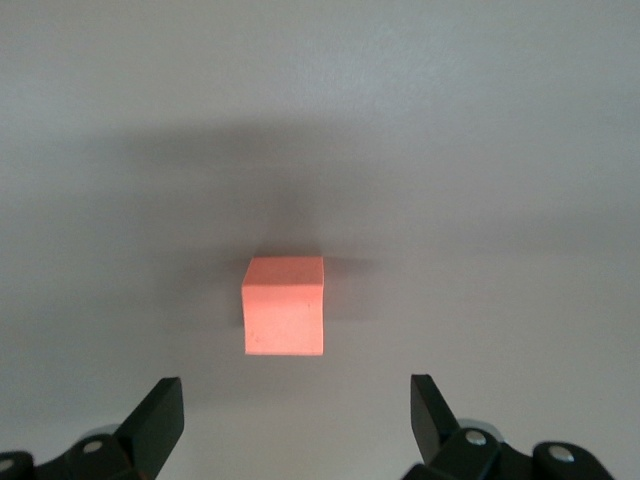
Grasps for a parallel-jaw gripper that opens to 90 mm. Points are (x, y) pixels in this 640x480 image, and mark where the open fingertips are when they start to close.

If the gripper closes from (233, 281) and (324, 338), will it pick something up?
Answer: Yes

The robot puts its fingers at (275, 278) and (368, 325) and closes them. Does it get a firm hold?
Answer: No

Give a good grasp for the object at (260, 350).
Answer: [[236, 303], [335, 302]]

